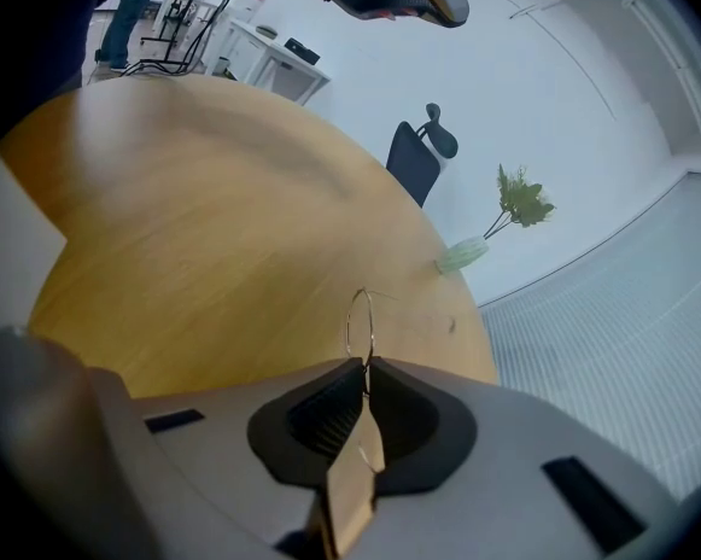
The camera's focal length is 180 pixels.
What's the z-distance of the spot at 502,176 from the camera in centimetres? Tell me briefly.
26.7 centimeters, roughly.

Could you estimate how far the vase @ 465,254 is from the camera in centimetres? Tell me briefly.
About 35.2 centimeters from the camera.

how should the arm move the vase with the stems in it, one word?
gently

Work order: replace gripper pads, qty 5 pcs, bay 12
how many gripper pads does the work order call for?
The work order calls for 5 gripper pads.

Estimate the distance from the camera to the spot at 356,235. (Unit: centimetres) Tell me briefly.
About 24.3 centimeters.

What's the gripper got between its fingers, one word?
wire

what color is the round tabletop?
light wood brown

